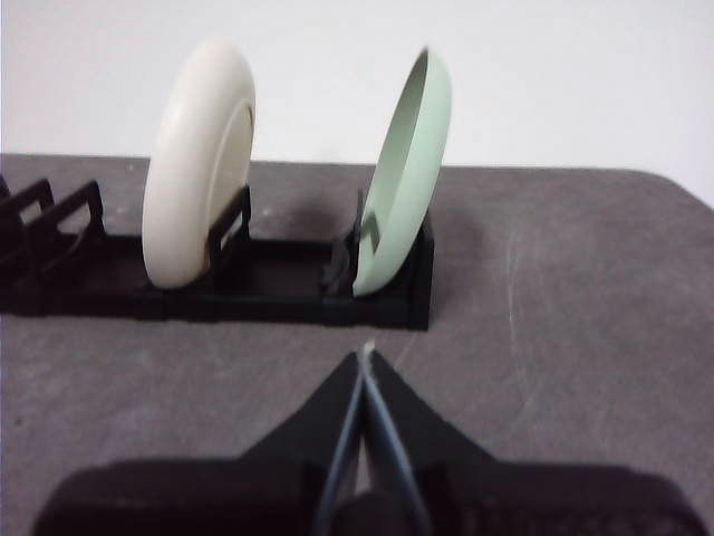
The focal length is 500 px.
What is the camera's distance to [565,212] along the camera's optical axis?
61.2cm

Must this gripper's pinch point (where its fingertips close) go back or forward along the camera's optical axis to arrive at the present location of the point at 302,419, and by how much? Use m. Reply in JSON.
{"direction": "back", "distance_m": 0.042}

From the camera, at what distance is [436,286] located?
0.459 meters

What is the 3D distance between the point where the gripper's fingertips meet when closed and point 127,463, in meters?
0.082

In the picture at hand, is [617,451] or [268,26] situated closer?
[617,451]

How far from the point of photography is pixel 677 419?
12.67 inches

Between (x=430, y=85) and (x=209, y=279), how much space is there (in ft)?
0.729

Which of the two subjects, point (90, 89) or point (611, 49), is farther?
point (90, 89)

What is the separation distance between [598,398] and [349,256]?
0.762 feet

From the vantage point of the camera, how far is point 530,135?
0.732m

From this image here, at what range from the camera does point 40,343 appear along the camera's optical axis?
375 millimetres

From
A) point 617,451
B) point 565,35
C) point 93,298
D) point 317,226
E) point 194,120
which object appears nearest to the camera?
point 617,451

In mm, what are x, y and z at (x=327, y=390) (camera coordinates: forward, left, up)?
(103, 8, -25)

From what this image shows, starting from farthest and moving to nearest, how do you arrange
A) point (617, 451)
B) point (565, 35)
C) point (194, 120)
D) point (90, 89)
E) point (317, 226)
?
point (90, 89), point (565, 35), point (317, 226), point (194, 120), point (617, 451)

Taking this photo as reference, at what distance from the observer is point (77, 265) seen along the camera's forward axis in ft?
1.485

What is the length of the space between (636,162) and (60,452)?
77.7cm

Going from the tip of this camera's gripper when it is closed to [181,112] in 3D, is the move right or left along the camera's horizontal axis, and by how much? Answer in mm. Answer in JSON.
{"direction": "left", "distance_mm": 116}

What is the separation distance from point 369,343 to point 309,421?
11.55 inches

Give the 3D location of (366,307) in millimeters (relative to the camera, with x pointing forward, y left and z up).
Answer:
(396, 0, -32)

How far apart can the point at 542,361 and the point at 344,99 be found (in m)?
0.491

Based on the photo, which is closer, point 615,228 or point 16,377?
point 16,377

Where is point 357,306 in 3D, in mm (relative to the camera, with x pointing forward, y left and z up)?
(395, 7, -32)

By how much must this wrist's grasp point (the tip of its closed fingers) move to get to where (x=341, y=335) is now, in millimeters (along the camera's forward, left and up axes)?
(259, 19, -28)

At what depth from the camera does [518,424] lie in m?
0.316

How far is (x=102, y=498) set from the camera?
0.052 metres

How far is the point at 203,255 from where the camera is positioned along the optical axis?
1.246 feet

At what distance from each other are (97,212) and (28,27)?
0.408 metres
